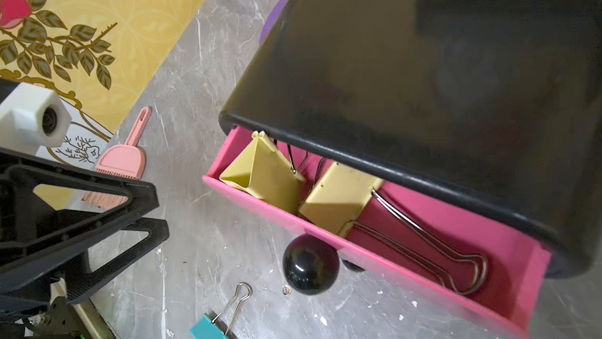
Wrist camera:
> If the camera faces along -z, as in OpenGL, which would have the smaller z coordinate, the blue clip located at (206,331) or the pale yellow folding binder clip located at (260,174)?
the blue clip
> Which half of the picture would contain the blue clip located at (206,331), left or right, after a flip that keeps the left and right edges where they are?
left
